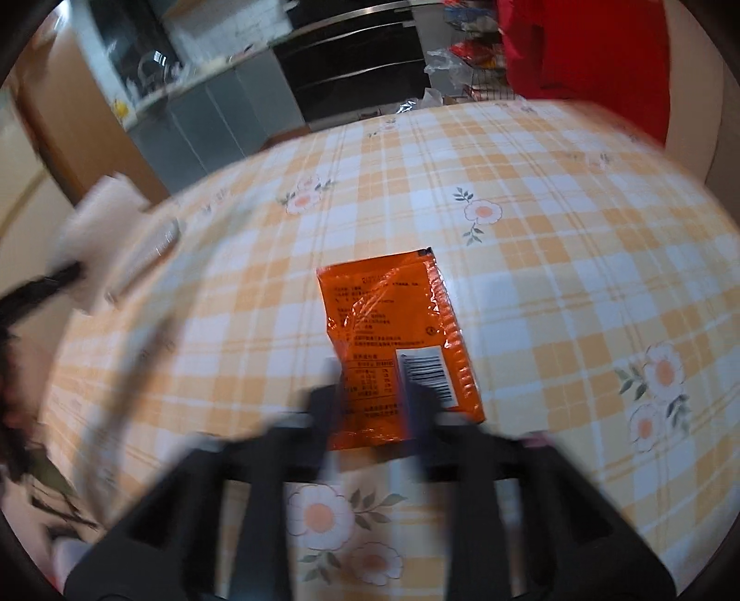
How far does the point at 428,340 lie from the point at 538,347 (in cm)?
6.2

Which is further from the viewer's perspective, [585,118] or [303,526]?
[585,118]

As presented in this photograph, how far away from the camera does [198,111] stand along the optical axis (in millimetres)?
1122

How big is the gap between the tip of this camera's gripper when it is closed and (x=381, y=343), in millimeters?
24

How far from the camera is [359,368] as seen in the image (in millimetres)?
142

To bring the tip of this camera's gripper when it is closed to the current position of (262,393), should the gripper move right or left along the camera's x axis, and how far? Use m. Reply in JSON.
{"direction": "left", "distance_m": 0.070}

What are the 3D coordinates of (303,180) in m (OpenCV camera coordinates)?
(-0.078, -0.135, 0.308)

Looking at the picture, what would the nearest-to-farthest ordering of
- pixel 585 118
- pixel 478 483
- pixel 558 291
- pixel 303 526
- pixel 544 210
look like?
pixel 478 483 < pixel 303 526 < pixel 558 291 < pixel 544 210 < pixel 585 118

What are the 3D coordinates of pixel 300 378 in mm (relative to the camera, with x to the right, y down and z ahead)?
(-42, 49, 163)

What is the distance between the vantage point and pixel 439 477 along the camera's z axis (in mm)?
71

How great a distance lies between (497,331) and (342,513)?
0.128 metres

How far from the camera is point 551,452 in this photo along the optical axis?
62 millimetres

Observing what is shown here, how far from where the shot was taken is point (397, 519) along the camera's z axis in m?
0.104

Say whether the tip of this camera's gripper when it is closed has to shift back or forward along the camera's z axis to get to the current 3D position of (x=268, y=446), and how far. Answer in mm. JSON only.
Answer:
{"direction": "back", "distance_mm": 58}

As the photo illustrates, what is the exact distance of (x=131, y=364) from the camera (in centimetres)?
21.9

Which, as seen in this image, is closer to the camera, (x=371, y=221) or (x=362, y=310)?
(x=362, y=310)

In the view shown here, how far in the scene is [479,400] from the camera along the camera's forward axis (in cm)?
12.7

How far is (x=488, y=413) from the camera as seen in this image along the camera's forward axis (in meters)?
0.124

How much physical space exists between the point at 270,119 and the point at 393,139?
74.83 inches

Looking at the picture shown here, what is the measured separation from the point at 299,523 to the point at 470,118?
0.447 m

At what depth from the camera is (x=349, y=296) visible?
170 mm

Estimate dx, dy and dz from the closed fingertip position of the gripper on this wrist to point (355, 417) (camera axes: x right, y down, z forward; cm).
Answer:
(-0.8, 2.2, 0.0)

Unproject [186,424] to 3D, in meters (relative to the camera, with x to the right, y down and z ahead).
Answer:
(-0.136, 0.095, 0.162)

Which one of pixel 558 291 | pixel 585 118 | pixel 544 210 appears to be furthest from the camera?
pixel 585 118

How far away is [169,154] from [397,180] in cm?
138.0

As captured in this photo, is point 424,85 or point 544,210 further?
point 424,85
